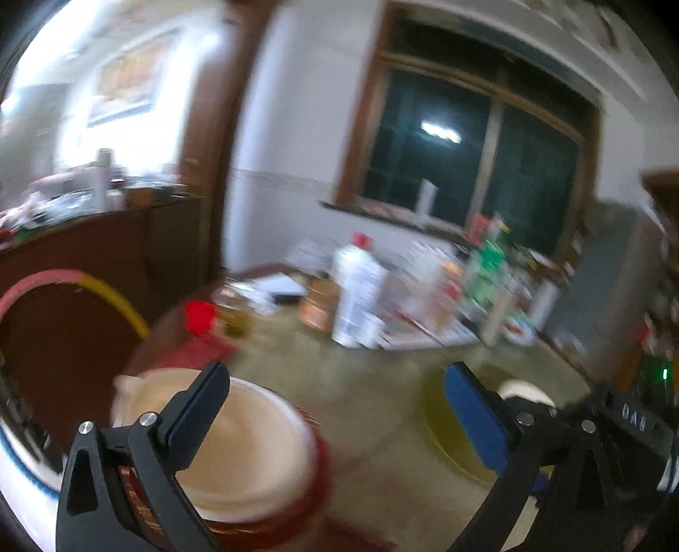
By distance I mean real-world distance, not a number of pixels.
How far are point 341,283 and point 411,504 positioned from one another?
398 mm

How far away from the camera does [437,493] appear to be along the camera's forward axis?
9.47 inches

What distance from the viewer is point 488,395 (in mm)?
77

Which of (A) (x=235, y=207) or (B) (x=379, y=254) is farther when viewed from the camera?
(A) (x=235, y=207)

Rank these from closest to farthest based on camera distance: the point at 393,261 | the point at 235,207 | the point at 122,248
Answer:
1. the point at 393,261
2. the point at 122,248
3. the point at 235,207

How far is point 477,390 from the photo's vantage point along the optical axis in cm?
8.1

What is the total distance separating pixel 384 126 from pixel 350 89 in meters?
0.349

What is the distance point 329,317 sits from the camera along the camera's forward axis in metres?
0.481

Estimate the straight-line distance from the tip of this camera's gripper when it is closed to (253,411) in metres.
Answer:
0.137

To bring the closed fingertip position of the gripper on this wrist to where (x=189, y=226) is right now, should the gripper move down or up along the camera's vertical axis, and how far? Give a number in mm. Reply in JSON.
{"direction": "up", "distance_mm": 372}

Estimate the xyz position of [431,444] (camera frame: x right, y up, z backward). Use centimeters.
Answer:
(14.1, -23.3, -31.9)

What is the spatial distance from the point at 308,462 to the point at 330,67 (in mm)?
1976

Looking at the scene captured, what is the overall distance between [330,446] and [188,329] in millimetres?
333

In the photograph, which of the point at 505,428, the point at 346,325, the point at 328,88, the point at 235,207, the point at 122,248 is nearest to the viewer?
the point at 505,428

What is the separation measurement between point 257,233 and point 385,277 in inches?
57.66

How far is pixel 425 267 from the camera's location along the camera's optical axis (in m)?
0.578

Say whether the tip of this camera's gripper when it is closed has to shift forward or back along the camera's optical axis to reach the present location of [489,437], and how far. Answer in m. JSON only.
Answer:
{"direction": "back", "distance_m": 0.065}

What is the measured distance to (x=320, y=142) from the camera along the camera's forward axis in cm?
151.6

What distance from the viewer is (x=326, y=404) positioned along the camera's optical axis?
364 millimetres

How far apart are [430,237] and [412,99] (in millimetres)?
981

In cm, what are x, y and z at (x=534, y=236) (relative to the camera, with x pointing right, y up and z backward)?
(151.1, 38.3, -155.0)

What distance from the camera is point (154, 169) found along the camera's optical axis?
931 mm

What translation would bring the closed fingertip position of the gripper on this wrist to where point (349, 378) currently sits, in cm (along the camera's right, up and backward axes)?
(2.3, -12.1, -29.5)

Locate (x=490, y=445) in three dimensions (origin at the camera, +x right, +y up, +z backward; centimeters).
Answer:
(5.1, -5.2, -6.4)

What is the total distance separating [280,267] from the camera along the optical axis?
2.573 feet

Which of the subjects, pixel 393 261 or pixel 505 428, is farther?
pixel 393 261
